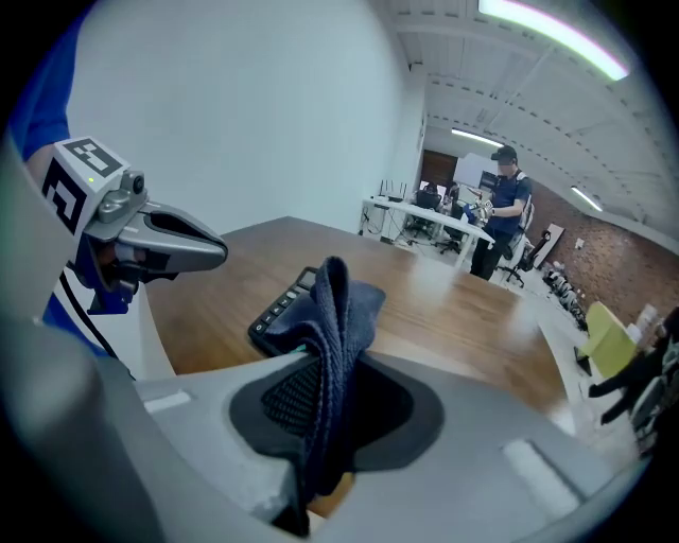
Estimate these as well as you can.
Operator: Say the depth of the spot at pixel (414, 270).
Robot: 42.1 cm
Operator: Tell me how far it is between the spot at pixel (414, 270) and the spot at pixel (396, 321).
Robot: 21.5 cm
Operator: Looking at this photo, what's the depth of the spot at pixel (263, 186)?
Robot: 59.0 cm
